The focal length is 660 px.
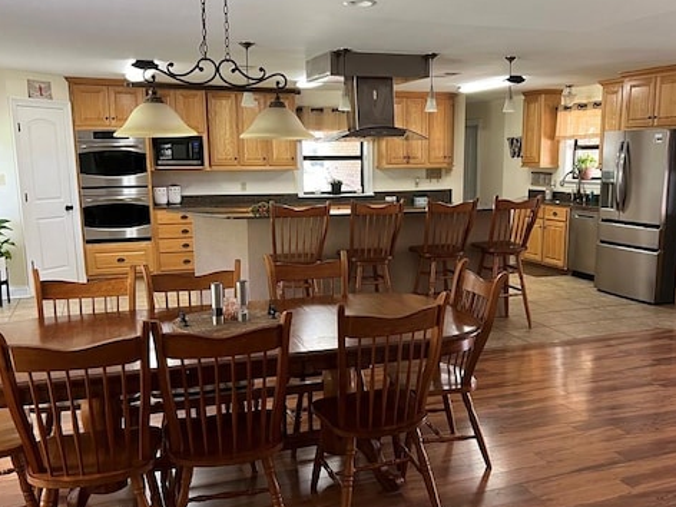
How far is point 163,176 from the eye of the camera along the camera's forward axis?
8150 mm

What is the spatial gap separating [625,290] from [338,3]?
4487 mm

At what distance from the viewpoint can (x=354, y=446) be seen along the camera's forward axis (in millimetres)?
2631

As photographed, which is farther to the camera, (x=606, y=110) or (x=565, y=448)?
(x=606, y=110)

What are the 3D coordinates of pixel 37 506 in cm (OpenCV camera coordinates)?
(-117, 99, 263)

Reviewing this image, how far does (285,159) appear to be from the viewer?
329 inches

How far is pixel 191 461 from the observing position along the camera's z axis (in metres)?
2.39

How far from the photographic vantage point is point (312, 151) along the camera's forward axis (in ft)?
28.6

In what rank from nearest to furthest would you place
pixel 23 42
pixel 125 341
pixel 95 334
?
pixel 125 341, pixel 95 334, pixel 23 42

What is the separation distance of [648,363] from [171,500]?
3.48 m

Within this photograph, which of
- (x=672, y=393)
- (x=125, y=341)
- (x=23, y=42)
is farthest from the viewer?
(x=23, y=42)

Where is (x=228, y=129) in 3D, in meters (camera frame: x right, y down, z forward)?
(-1.31, -1.48, 8.09)

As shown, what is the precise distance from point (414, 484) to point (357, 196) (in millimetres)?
6142

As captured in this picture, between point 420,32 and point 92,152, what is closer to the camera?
point 420,32

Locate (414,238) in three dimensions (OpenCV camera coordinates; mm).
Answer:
(663, -128, 5684)

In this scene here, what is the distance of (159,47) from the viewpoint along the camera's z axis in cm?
540

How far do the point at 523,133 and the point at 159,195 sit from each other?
4.83 meters

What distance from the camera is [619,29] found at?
445cm

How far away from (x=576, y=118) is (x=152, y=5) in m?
5.90

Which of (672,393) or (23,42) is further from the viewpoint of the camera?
(23,42)

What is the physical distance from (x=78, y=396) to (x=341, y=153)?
6.83 metres

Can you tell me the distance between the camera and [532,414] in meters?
3.74

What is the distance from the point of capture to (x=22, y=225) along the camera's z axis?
7074 mm
